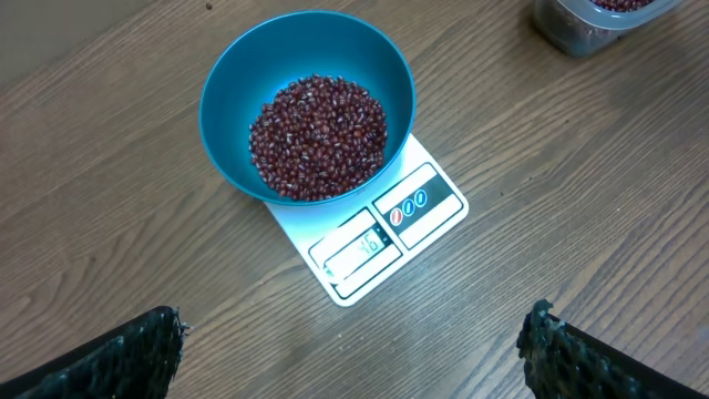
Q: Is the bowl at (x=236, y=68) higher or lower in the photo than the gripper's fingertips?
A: Higher
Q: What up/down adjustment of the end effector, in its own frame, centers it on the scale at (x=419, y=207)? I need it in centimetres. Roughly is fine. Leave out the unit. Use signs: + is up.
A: -8
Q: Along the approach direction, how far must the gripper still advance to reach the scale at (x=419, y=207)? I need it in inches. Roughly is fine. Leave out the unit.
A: 9
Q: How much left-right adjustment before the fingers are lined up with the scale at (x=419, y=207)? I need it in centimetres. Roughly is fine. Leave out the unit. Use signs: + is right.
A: +6
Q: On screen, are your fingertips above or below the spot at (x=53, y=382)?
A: Above
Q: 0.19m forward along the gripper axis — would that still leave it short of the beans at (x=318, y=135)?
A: Yes
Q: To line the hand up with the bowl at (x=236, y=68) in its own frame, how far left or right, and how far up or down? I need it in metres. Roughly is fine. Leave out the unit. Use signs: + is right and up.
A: -0.10, +0.04
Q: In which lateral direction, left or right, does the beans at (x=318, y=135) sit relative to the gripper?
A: left
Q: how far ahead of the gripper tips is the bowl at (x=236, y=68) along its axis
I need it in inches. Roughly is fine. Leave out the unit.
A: 10
